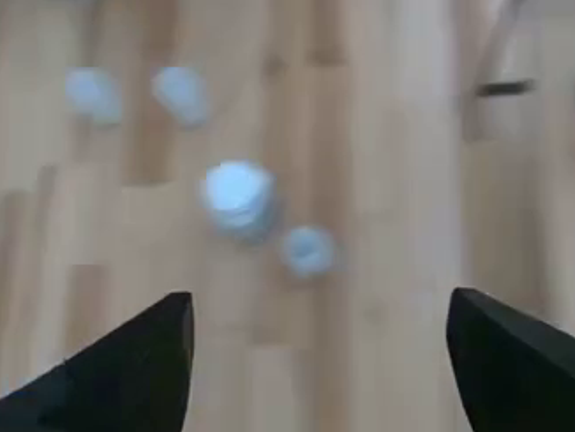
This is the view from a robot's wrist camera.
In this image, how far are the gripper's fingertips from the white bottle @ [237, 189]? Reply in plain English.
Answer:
Looks like 13.1in.
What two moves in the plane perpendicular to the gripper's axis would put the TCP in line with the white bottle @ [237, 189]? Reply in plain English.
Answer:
It's 1.5in to the left and 3.0in down.
